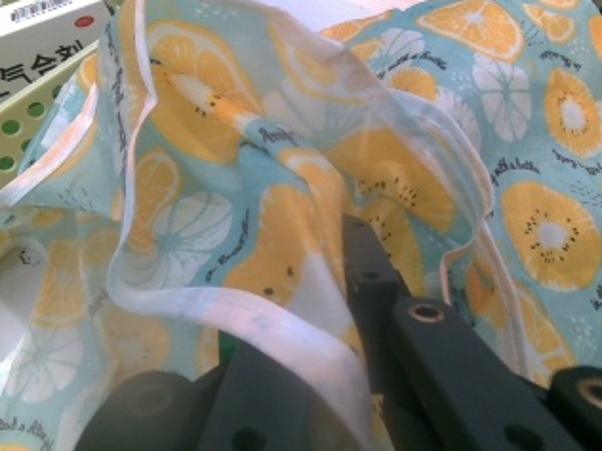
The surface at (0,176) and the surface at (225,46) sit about 16.0 centimetres from each other.
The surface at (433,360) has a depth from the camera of 6.1 centimetres.
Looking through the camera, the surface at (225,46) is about 13.1 centimetres away.
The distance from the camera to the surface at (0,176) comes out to 21.2 centimetres.
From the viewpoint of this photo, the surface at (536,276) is 17.7 centimetres away.
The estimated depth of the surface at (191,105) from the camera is 12.4 centimetres.
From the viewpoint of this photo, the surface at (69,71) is 20.1 centimetres away.
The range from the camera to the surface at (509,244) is 18.0 centimetres.
